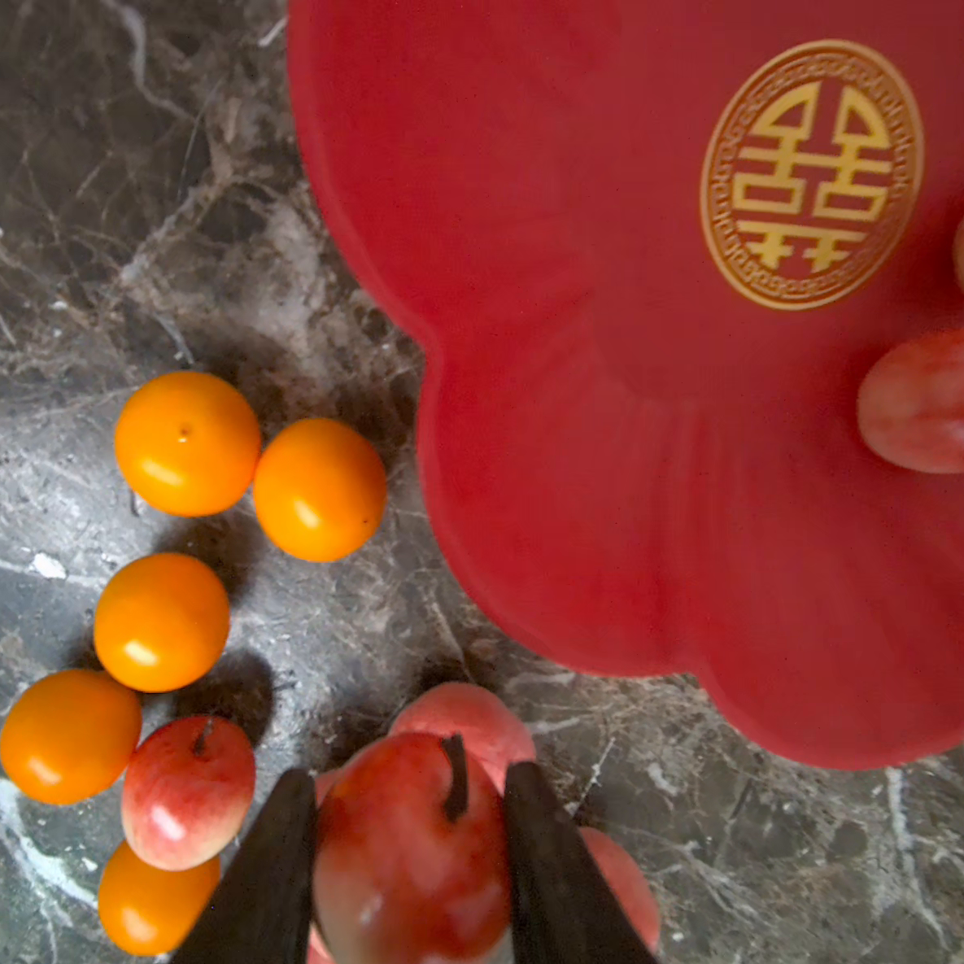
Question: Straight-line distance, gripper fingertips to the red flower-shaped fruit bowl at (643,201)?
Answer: ~14.2 centimeters

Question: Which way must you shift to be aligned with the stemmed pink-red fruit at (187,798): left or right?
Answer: Left

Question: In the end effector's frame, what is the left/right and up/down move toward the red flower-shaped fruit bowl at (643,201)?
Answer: 5.9 centimeters to the right; 8.6 centimeters up

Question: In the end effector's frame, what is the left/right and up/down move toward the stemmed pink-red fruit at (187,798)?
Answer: 6.0 centimeters to the left; 4.5 centimeters down

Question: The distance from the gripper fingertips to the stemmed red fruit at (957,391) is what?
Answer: ~15.2 centimeters

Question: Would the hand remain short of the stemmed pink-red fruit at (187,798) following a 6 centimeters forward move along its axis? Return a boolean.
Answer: False

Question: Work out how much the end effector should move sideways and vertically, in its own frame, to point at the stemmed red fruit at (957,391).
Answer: 13.0 centimeters to the right; 4.8 centimeters up

